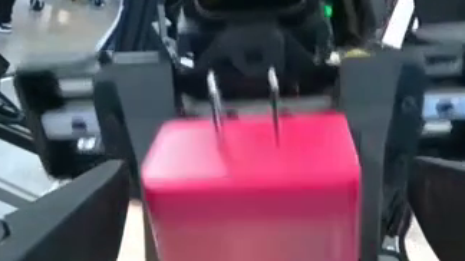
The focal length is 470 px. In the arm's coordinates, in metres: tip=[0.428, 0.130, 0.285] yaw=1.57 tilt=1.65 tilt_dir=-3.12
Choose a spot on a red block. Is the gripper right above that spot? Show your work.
Red block: at (253, 195)
Where the gripper would land: (276, 181)
Error right in the image ≈ -0.007 m
Error up in the image ≈ -0.015 m
Image right, in the arm's axes = (cos(yaw), sin(yaw)) = (cos(1.57), sin(1.57)) = (0.001, 1.000)
Image up, in the arm's axes = (-sin(yaw), cos(yaw)) = (-1.000, 0.001)
Move = error right * image right + error up * image up = -0.007 * (0.001, 1.000) + (-0.015) * (-1.000, 0.001) = (0.015, -0.007) m
Target = tip + move = (0.428, 0.130) + (0.015, -0.007) = (0.443, 0.123) m
Distance to move = sqrt(0.015^2 + (-0.007)^2) = 0.017 m
Lined up (within 0.02 m)? 0.017 < 0.02, so yes
